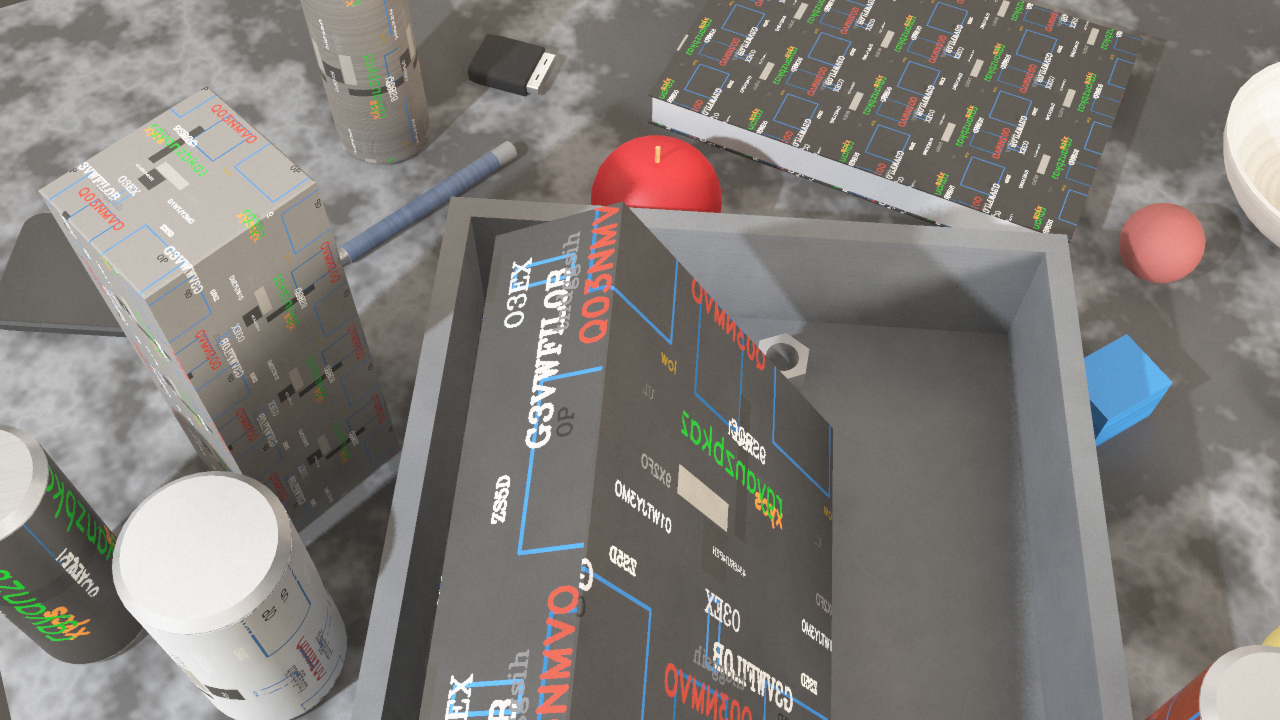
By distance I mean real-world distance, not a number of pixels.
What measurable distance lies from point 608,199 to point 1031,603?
286 millimetres

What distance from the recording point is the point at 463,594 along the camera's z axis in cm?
39.9

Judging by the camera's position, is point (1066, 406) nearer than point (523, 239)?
No

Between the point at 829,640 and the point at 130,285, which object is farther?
the point at 829,640

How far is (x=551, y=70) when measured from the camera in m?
0.767

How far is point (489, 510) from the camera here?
409 mm

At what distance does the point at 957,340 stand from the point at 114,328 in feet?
1.443

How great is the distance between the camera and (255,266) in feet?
1.521

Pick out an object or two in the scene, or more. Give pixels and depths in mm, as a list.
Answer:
- box (233, 300): 466 mm
- can (231, 595): 464 mm

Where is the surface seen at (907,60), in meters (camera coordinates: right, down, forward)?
(0.157, -0.176, 0.748)

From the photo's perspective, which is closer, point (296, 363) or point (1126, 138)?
point (296, 363)

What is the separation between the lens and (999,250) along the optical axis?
0.611 meters

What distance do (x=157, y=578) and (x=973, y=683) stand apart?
349mm

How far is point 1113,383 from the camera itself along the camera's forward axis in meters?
0.621

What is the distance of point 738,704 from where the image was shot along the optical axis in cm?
45.4

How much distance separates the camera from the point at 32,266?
0.681 meters

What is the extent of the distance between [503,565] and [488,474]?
3.4 cm

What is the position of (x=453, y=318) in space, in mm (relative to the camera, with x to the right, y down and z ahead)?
(-86, -19, 588)
